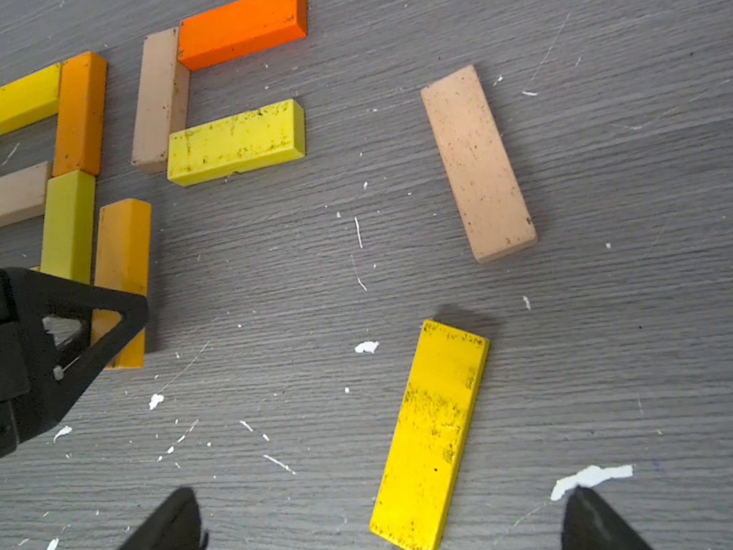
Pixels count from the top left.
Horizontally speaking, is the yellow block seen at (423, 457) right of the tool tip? Yes.
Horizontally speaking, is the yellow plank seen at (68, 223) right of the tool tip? No.
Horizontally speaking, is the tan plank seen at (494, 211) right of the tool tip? Yes.
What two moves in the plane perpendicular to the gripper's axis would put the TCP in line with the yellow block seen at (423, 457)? 12 mm to the right, 87 mm down.
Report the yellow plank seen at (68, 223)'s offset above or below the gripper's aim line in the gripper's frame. 48 mm down.
